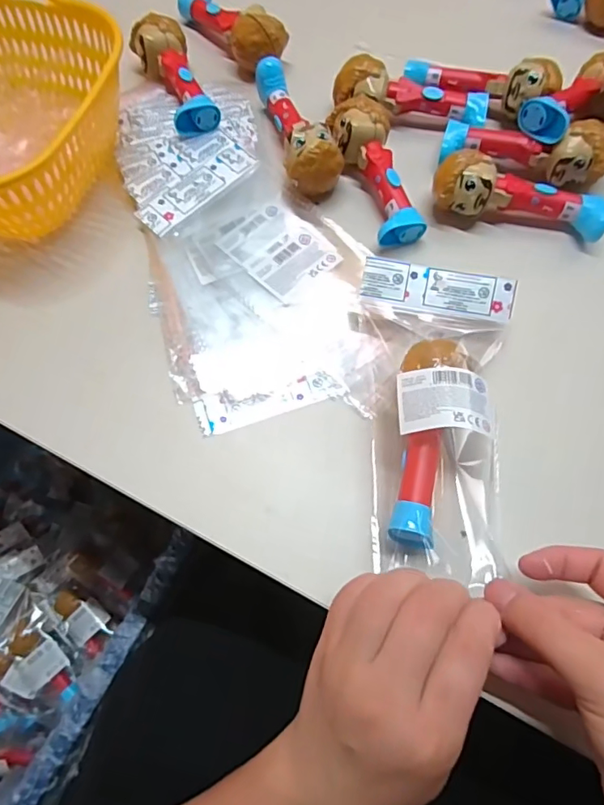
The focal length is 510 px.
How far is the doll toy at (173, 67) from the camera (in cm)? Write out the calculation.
Opposite edges: (144, 16), (208, 133)
Physical size: about 11.1 cm
Size in the image = sqrt((208 - 144)^2 + (133 - 16)^2) = 133 px
Depth = focal length * physical size / size in the image = 510 * 11.1 / 133 = 42.6 cm
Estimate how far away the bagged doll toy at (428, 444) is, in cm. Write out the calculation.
Opposite edges: (440, 267), (427, 573)
Physical size: about 18.5 cm
Size in the image = sqrt((440 - 427)^2 + (573 - 267)^2) = 306 px
Depth = focal length * physical size / size in the image = 510 * 18.5 / 306 = 30.8 cm
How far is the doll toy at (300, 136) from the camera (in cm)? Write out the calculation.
Opposite edges: (272, 56), (321, 198)
Physical size: about 11.9 cm
Size in the image = sqrt((321 - 272)^2 + (198 - 56)^2) = 150 px
Depth = focal length * physical size / size in the image = 510 * 11.9 / 150 = 40.5 cm
